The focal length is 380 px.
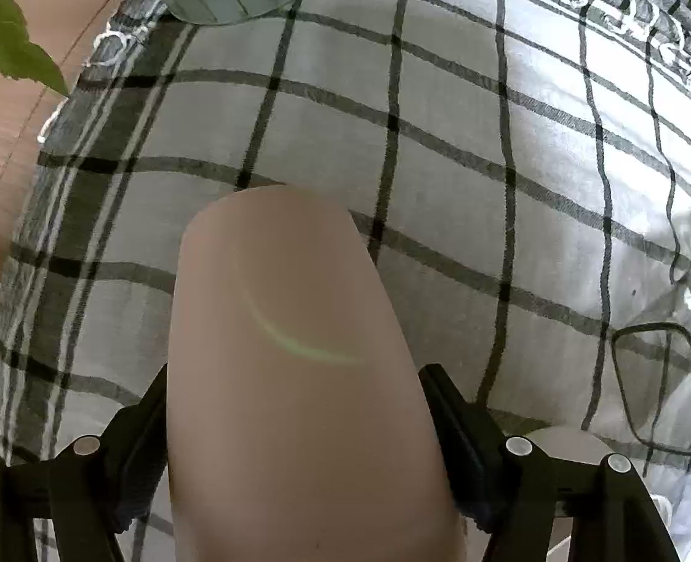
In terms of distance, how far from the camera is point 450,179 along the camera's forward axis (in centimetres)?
15.7

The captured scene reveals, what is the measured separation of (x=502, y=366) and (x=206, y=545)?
12.7cm

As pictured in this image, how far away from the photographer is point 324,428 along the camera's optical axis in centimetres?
7.1

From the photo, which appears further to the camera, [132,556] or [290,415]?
[132,556]

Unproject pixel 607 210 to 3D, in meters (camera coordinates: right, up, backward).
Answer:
(0.135, 0.034, -0.157)

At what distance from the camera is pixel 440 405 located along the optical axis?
93 mm

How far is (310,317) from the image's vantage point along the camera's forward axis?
8.4 cm

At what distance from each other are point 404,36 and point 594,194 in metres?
0.13

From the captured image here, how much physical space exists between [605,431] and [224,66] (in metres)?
0.26

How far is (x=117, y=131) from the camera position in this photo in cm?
15.6

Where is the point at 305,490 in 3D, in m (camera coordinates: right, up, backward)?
(-0.007, -0.040, -0.063)

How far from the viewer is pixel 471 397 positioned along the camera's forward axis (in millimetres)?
143

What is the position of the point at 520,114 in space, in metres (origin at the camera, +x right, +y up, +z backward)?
(0.090, 0.082, -0.164)

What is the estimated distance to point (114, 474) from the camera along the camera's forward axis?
0.201 feet

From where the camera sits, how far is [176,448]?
75 millimetres

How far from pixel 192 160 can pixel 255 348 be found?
0.11 m

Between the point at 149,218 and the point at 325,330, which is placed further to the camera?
the point at 149,218

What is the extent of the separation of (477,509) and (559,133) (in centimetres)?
17.6

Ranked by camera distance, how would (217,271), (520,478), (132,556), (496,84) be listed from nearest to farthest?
(520,478)
(217,271)
(132,556)
(496,84)

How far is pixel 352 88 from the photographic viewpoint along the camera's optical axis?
163 millimetres

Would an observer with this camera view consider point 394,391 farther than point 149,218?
No

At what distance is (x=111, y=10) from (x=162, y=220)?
18.9cm

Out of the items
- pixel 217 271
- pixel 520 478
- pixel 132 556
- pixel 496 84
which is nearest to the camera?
pixel 520 478
